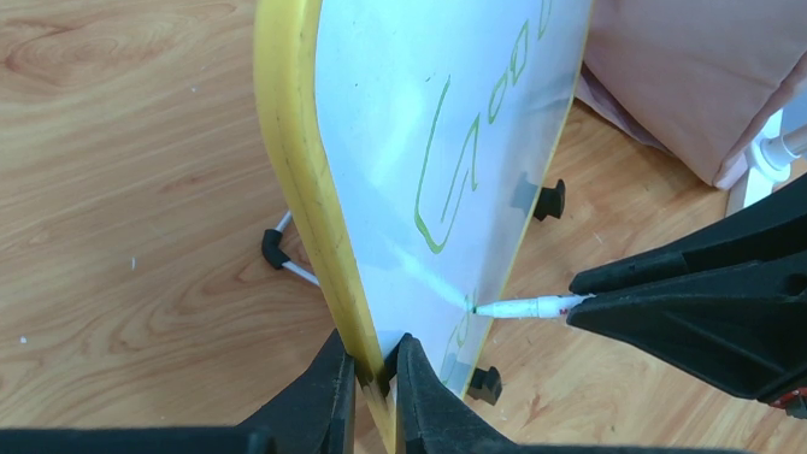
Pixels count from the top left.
To keep the white marker located at 547,306 in view, which half of the photo should you cover, the right or left?
left
If this photo were flipped top-to-bottom, on which side of centre would the white marker located at 547,306 be: left or right?
right
